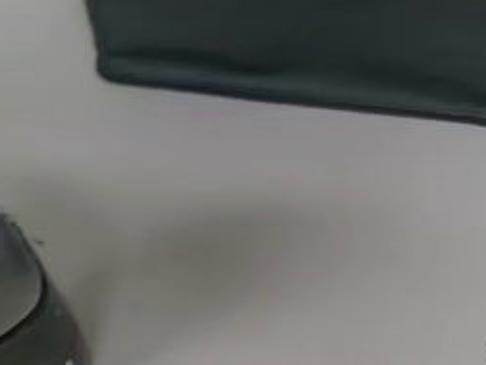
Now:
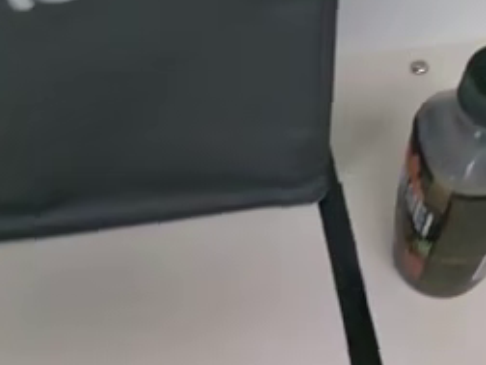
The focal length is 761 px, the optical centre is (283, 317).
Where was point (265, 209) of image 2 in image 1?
[469, 126]
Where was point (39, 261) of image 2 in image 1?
[240, 123]
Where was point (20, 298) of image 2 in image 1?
[216, 152]
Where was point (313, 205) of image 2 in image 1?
out of view
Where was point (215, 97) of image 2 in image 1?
out of view
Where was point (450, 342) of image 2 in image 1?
out of view
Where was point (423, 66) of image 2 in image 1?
out of view
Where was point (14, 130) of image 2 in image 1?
out of view
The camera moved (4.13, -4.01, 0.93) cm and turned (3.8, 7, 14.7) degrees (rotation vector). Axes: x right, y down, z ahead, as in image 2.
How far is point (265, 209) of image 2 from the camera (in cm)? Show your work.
Same point in image 1: (469, 126)
Lens distortion: small
Without the rotation = (469, 126) rotated by (-3.8, -7, -14.7) degrees = (326, 154)
Disparity in x = 326 − 265 = 61 px
Pixels from centre = 326 − 283 = 43 px
Depth = (focal length × move right − pixels from centre × move ahead) / disparity = (761 × 4.13 − 43 × 0.93) / 61 = (3142.93 − 39.99) / 61 = 3102.94 / 61 = 50.9 cm
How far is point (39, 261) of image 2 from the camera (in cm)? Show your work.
Same point in image 1: (240, 123)
Lens distortion: small
Without the rotation = (240, 123) rotated by (-3.8, -7, -14.7) degrees = (106, 202)
Disparity in x = 106 − 39 = 67 px
Pixels from centre = 106 − 283 = -177 px
Depth = (focal length × move right − pixels from centre × move ahead) / disparity = (761 × 4.13 − (-177) × 0.93) / 67 = (3142.93 − (-164.61)) / 67 = 3307.54 / 67 = 49.4 cm
